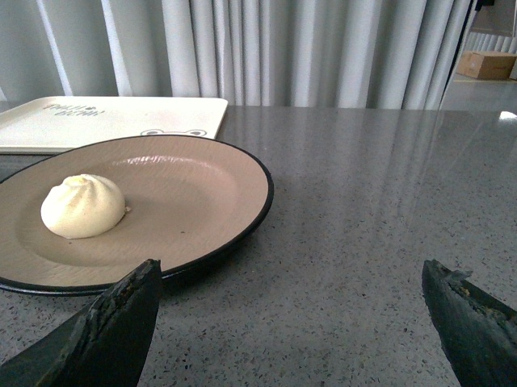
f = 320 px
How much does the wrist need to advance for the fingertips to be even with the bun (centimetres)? 12.5 centimeters
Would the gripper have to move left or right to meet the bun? left
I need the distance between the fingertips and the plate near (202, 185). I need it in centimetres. 22.3 centimeters
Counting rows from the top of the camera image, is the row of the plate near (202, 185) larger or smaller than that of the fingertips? smaller
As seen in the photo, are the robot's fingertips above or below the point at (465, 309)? above
